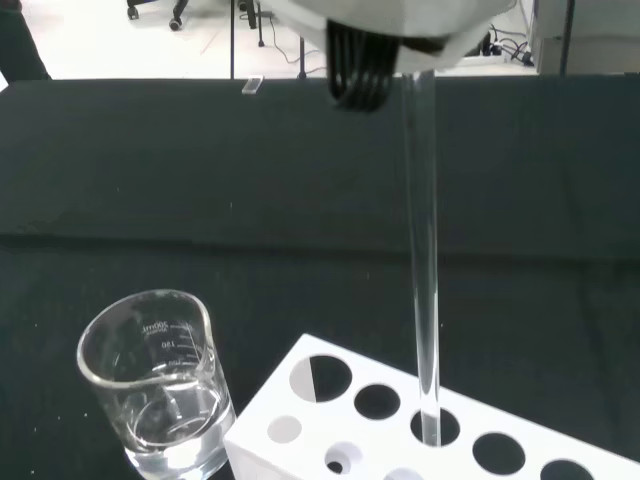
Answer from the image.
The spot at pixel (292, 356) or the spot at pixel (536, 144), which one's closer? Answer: the spot at pixel (292, 356)
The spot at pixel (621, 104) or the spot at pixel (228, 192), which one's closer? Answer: the spot at pixel (228, 192)
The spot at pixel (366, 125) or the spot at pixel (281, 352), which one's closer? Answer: the spot at pixel (281, 352)
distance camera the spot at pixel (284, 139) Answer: 0.659 meters
